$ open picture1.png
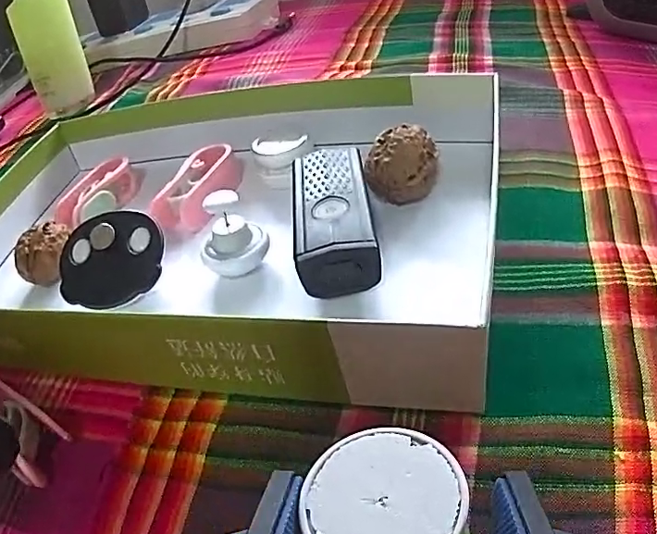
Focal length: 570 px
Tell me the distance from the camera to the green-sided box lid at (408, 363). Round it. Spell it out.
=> Fourteen centimetres
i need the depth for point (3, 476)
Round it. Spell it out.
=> Seventeen centimetres
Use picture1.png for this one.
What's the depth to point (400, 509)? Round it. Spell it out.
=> Ten centimetres
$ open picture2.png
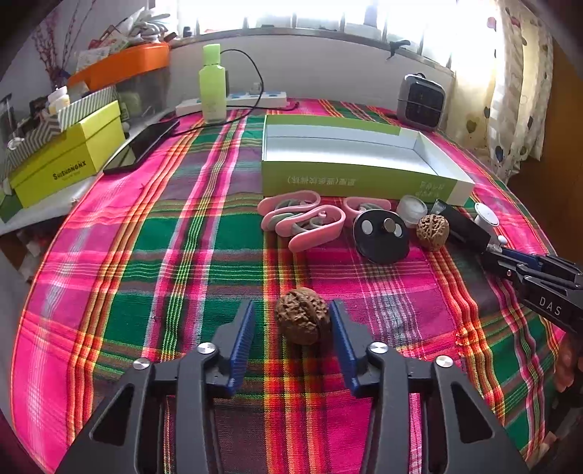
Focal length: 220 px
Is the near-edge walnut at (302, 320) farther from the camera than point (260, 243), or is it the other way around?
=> Point (260, 243)
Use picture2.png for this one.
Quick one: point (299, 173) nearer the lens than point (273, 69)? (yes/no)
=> Yes
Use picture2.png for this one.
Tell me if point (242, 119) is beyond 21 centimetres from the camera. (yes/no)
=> Yes
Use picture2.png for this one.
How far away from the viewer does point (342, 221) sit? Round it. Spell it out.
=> Sixteen centimetres
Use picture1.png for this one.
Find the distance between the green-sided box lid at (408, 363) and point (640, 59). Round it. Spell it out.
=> Thirty centimetres
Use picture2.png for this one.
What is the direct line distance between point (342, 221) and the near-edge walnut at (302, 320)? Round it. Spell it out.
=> Eight centimetres
